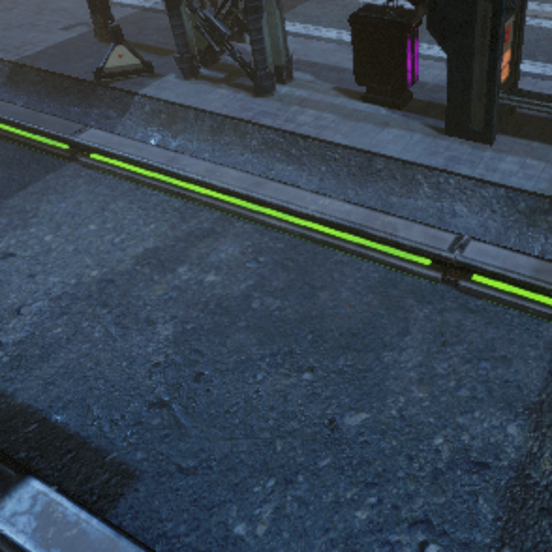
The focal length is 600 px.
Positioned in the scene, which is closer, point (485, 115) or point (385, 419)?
point (385, 419)

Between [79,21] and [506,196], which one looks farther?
[79,21]

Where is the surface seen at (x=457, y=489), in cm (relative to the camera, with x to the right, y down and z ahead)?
(245, 277, 821)

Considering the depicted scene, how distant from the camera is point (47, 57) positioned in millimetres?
18699

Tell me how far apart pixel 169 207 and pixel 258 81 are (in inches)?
151

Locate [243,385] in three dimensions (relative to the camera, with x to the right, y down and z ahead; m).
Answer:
(-0.42, 1.62, 10.05)

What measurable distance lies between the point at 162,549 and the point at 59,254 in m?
6.78

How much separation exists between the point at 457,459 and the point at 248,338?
3.97 metres

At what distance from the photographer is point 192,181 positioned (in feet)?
44.3

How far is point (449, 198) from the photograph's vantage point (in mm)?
11768

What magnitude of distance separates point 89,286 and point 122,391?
2.79 m

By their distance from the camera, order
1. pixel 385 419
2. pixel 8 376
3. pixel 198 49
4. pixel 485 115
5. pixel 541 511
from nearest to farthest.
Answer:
pixel 541 511
pixel 385 419
pixel 8 376
pixel 485 115
pixel 198 49

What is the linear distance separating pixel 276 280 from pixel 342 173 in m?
3.04

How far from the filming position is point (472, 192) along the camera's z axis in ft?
37.7

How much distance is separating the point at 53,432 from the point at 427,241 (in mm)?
6564

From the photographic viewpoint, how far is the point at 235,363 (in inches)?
410

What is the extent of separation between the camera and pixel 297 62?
16502 millimetres

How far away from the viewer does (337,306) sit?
10.9 meters

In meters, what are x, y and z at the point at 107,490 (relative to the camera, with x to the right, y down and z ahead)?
(-2.12, 2.76, 9.19)

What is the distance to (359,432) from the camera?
907 centimetres

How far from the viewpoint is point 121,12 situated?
70.3 feet

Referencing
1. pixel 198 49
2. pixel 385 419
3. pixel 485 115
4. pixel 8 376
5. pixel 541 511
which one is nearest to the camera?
pixel 541 511

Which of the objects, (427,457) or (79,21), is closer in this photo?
(427,457)
